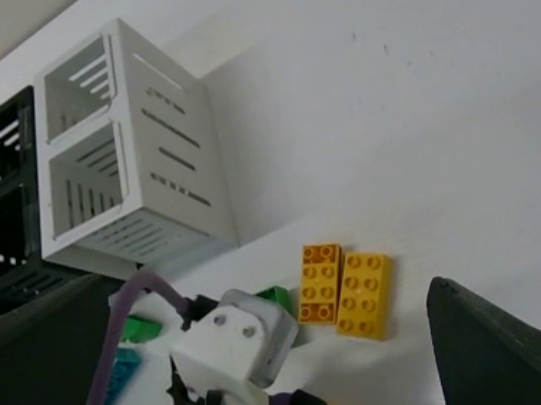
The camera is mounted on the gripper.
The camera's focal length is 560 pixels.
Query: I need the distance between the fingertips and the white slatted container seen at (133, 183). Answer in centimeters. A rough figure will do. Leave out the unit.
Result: 29
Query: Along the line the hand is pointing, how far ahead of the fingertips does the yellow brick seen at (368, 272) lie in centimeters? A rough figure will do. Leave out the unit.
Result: 16
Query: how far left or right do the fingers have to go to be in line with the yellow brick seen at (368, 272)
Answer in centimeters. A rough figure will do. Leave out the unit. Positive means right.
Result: +7
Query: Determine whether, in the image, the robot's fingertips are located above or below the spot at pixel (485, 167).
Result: below
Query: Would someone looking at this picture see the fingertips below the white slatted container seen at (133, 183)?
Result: yes
